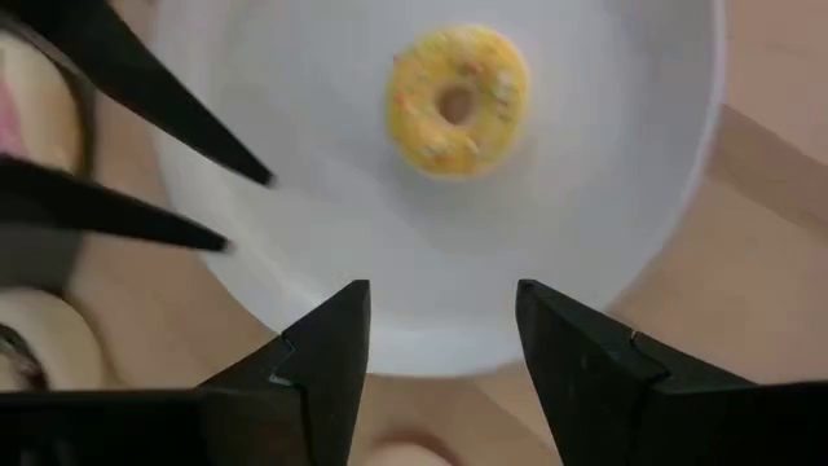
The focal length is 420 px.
How far to the left or right of where the gripper is pointing is the white plate seen at column 564, row 221? (in centimeters) Number only. Count right as positive.
+4.2

How far to the left or right of where the gripper is pointing is the yellow donut seen at column 458, row 86? (in centimeters) Number only. Count right as positive.
+0.4

How much up or down, in tool terms, separates the jaws' aim from the yellow donut seen at column 458, row 86? (in centimeters) Number only. Positive means down.
-5.2

Looking down the gripper's axis, how far ahead of the tips is the yellow donut seen at column 458, row 86? (in centimeters) Number only.
4.8

How far vertically does the white plate seen at column 564, row 221 sit from the gripper's forward line, in the gripper's own frame? (in centimeters) Number only. Use signs: + is down.
-0.8

Tell me how much farther the gripper must advance to line up with the white plate seen at column 564, row 221. (in centimeters) Number only.
4.3

